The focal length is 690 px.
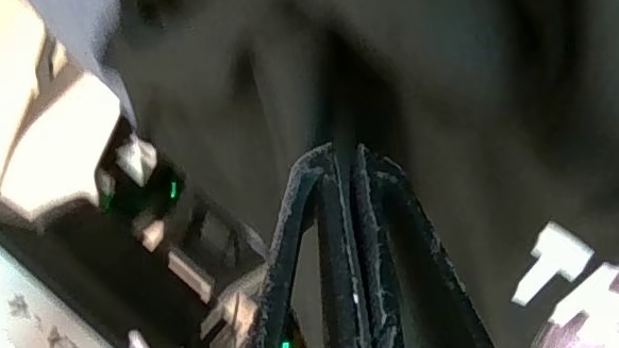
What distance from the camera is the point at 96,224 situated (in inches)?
20.07

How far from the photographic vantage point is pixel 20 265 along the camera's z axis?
0.418m

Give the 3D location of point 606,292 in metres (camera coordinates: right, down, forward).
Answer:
(0.067, 0.027, 0.157)

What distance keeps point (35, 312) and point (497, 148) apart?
1.088 ft

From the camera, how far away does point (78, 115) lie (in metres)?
0.783

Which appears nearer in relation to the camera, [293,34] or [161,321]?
[293,34]

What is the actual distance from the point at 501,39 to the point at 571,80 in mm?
15

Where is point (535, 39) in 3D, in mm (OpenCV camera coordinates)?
(42, -25, 128)

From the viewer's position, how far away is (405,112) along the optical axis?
14.5cm

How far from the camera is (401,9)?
0.412 feet

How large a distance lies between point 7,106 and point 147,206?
548mm

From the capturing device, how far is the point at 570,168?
136mm

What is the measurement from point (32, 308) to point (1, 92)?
0.947 m

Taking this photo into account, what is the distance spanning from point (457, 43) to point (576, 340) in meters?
0.085

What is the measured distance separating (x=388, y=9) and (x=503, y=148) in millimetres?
39

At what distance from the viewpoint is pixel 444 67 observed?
5.05 inches

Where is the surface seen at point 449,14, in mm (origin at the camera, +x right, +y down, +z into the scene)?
(25, -29, 124)

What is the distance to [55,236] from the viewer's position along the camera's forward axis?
45.9 cm

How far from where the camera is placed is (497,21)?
125mm
